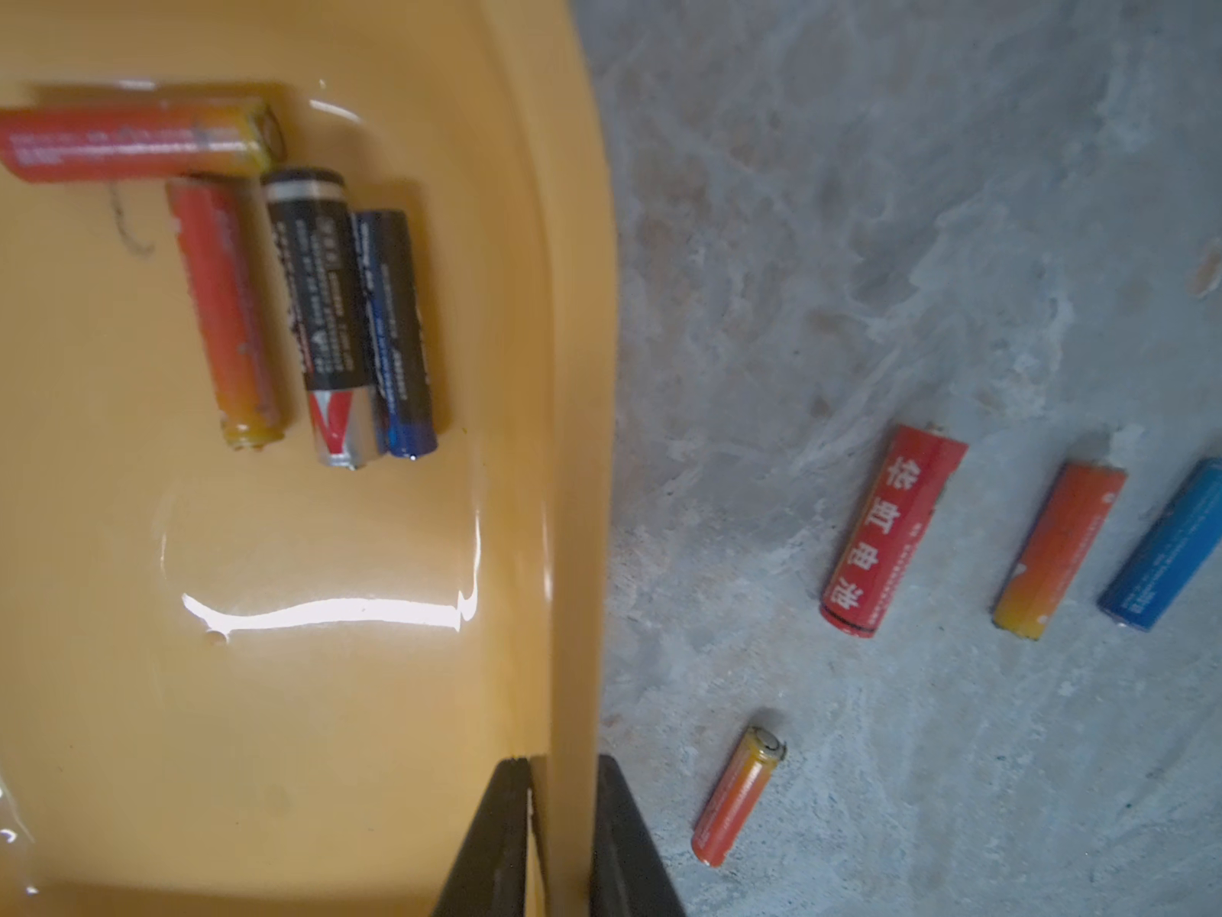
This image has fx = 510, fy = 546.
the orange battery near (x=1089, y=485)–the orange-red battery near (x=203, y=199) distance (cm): 20.2
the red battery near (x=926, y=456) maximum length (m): 0.048
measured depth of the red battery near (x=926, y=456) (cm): 11.5
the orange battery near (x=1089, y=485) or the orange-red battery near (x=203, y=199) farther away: orange battery
